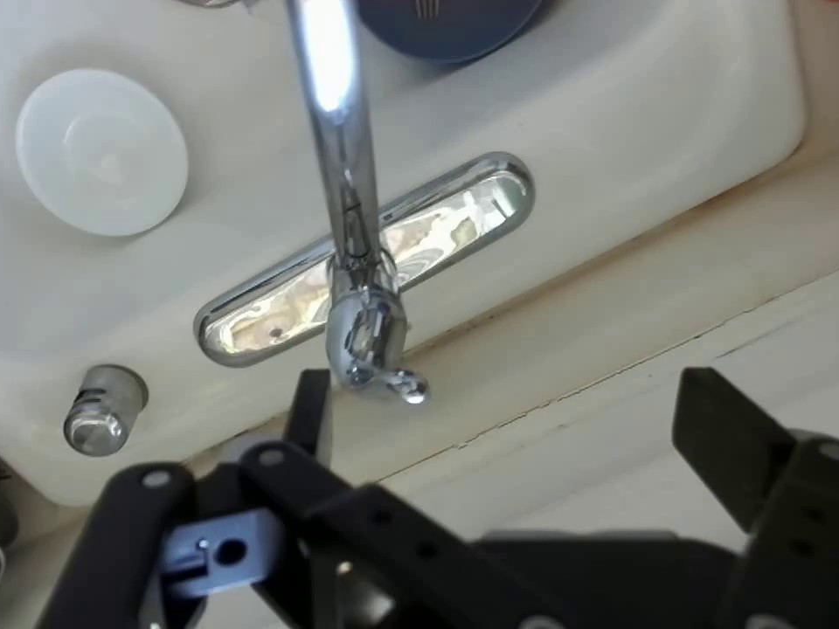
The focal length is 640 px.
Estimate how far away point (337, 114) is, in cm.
28.3
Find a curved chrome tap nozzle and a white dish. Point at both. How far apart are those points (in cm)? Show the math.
Curved chrome tap nozzle: pixel (367, 321), depth ≈ 34.6 cm
White dish: pixel (99, 136), depth ≈ 53.5 cm
Difference in the image plane ≈ 27.6 cm
Depth difference = 53.5 - 34.6 = 18.9 cm
Straight-line distance = √(difference in the image plane² + depth difference²) = √(27.6² + 18.9²) = 33.5 cm
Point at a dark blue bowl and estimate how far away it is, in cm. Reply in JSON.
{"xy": [445, 31], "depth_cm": 50.5}
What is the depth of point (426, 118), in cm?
47.5
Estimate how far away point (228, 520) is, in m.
0.11
